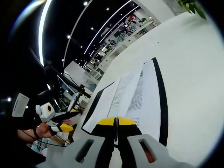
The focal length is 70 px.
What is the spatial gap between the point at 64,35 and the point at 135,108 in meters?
3.66

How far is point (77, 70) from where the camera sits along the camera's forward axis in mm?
4355

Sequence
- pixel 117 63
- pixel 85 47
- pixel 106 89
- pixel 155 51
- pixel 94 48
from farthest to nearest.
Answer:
pixel 94 48 > pixel 85 47 > pixel 117 63 > pixel 106 89 > pixel 155 51

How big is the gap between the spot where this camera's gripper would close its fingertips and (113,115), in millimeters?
109

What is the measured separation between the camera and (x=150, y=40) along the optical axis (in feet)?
1.41

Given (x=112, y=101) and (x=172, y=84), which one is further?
(x=112, y=101)

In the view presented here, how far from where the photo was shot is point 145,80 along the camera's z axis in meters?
0.22

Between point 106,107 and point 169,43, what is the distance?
404 mm

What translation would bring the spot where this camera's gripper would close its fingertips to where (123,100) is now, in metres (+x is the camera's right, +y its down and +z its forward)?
(0.025, -0.013, 0.118)

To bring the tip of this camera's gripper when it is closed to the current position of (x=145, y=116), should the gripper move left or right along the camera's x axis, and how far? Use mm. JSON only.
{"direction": "right", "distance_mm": 61}

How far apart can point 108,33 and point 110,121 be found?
258.04 inches

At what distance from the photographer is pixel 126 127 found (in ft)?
0.26

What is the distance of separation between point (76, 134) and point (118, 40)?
5950 mm

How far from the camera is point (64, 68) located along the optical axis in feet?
13.17

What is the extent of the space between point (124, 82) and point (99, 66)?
305.0 cm

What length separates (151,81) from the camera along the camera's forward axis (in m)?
0.19

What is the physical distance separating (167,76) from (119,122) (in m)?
0.17

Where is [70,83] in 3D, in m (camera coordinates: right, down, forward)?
(-0.457, -0.019, 0.667)

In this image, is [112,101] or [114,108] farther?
[112,101]

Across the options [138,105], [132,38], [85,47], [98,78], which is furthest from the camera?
[85,47]

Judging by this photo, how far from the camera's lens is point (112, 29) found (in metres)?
4.82

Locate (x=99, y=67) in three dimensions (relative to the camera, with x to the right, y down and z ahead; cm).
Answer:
(-64.8, -77.8, 304.2)

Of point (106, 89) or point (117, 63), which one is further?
point (117, 63)

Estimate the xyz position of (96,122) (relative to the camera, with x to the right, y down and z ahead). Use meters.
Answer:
(-0.083, 0.161, 0.293)

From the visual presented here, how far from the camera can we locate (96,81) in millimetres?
3659

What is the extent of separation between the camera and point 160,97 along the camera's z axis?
14.4 cm

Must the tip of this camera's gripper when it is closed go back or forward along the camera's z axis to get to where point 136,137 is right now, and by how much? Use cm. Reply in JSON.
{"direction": "back", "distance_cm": 6.9}
